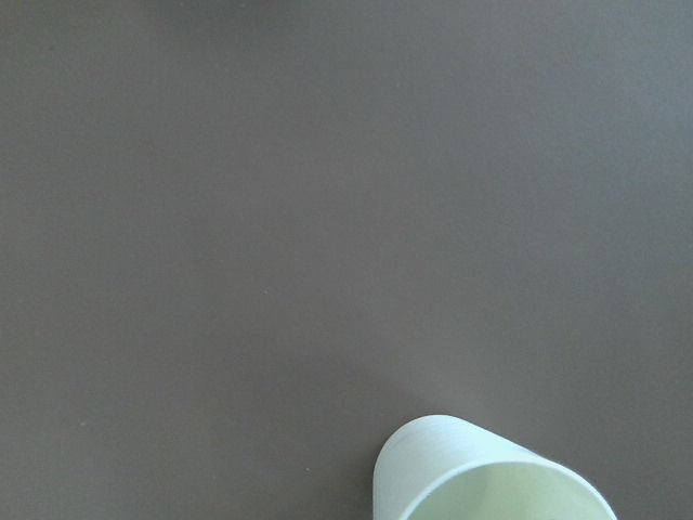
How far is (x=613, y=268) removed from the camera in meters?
0.232

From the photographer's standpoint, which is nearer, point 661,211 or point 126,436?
point 126,436

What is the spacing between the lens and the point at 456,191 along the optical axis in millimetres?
225

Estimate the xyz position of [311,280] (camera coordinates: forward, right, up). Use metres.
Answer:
(0.219, -0.016, -0.007)

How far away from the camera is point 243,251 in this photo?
21.7cm

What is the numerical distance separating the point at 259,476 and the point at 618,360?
0.170 m

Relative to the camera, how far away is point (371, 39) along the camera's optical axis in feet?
0.730

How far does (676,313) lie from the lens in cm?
23.5

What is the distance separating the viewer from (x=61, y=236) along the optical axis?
210 millimetres

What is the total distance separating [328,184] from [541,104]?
0.104 metres

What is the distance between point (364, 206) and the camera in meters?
0.222

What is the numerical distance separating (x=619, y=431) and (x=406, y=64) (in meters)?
0.194

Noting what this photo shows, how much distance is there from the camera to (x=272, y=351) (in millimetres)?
218

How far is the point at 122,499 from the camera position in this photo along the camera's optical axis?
0.694 ft

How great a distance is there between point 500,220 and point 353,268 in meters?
0.070

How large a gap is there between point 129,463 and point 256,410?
5.7 cm

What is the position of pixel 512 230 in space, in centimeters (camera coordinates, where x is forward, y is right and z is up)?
(22.8, 7.5, 1.5)

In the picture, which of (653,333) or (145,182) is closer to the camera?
(145,182)

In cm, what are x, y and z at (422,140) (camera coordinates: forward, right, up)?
(22.4, 3.4, 5.5)

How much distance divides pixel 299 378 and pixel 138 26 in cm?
16.5
